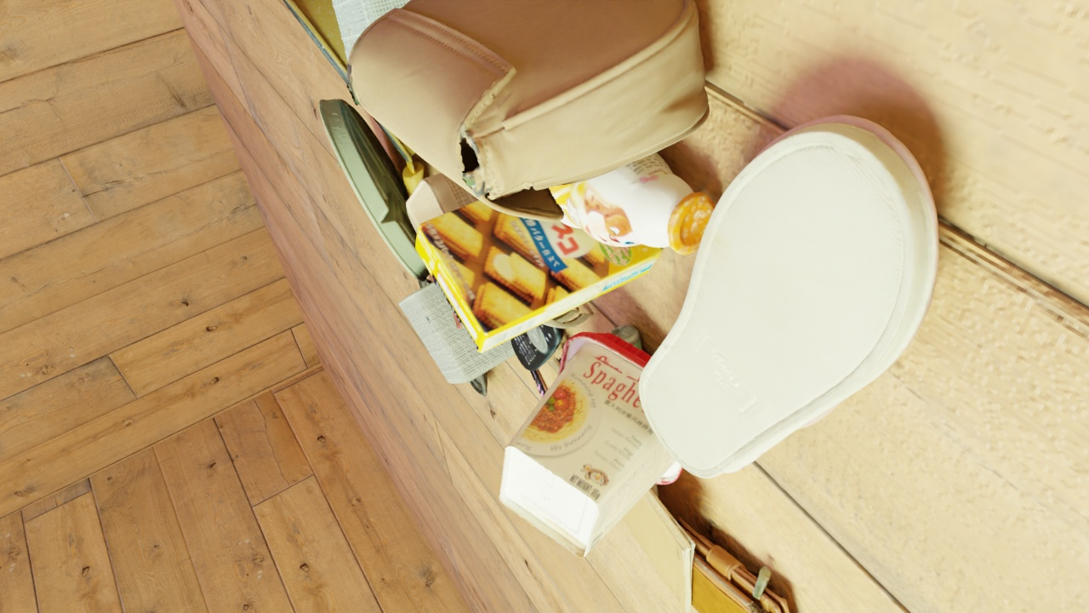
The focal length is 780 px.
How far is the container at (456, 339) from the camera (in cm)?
88.1
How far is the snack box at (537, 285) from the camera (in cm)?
51.3
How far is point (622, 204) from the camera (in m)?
0.431
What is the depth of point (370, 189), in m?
0.874
